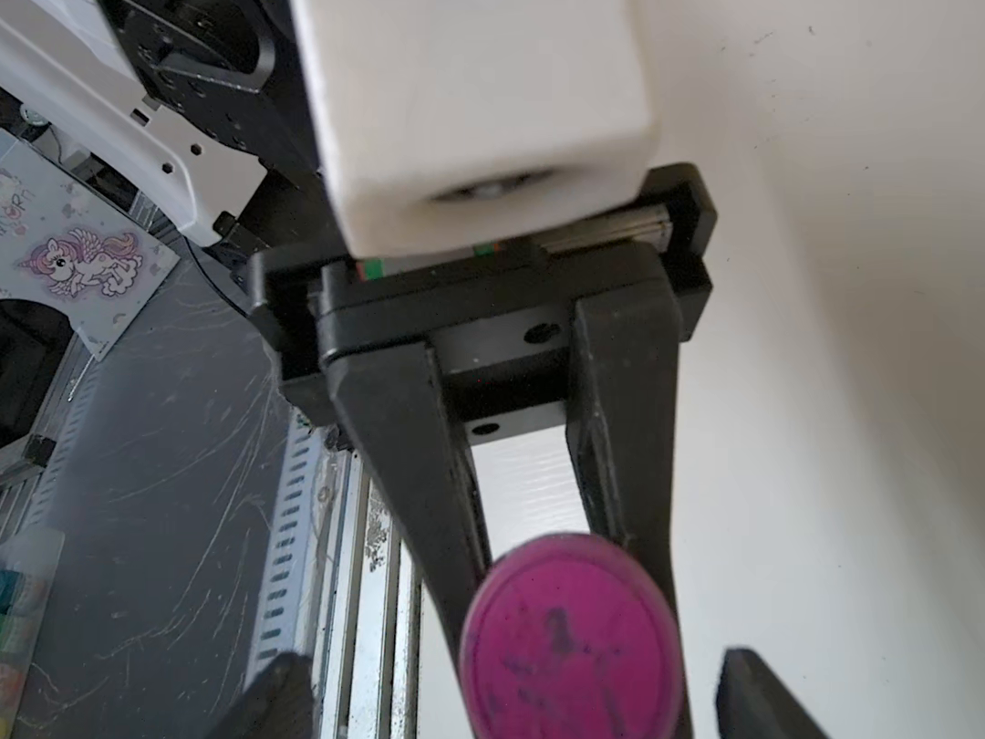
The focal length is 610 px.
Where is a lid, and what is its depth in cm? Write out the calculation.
Location: (569, 667)
Opposite edges: (459, 673), (682, 657)
Span in pixels = √((682 − 459)² + (673 − 657)²) = 224 px
True span ≈ 3.4 cm
Distance = focal length × true span / span in pixels = 610 × 3.4 / 224 = 9.3 cm
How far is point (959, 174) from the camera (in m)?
0.31
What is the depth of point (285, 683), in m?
0.09
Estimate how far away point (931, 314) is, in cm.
28.2
